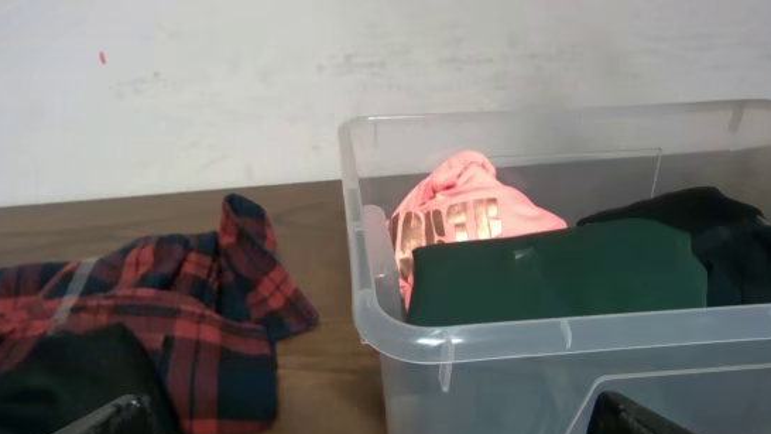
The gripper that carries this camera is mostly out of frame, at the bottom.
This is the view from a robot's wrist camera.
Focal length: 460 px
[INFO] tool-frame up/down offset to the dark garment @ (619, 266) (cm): down by 5.3
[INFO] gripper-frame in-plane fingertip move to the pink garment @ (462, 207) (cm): right by 8.0; down by 5.3
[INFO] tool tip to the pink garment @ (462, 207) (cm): 28.8
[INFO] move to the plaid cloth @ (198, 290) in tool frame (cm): left by 11.9; down by 9.9; forward by 21.9
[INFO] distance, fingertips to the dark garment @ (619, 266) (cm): 23.6
